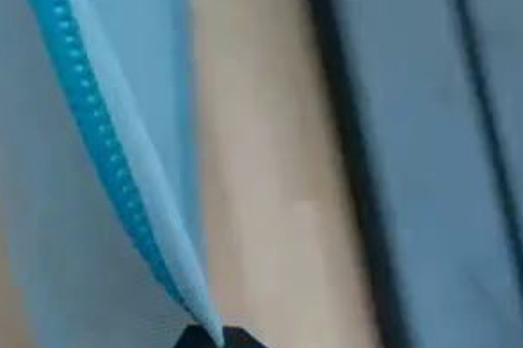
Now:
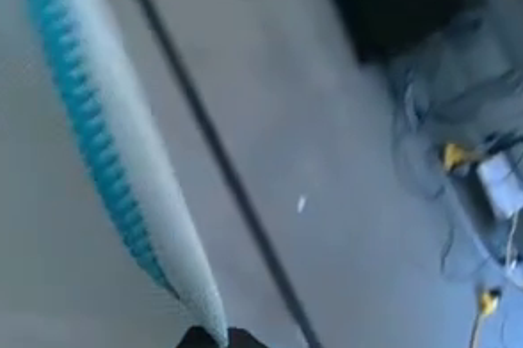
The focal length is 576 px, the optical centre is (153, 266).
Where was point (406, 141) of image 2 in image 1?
out of view
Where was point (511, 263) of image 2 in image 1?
out of view
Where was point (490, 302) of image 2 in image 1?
out of view
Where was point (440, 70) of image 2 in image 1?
out of view
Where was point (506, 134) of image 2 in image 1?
out of view
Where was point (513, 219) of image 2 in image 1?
out of view
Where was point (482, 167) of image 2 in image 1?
out of view
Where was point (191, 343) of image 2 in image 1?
on the gripper
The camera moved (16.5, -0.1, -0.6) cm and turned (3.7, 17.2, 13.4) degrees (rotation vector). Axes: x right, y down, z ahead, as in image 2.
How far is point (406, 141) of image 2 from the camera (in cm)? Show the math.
In image 1: out of view, so can't triangulate
Estimated depth ≈ 271.7 cm
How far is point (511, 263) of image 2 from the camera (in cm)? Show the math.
In image 1: out of view, so can't triangulate
Estimated depth ≈ 299.0 cm
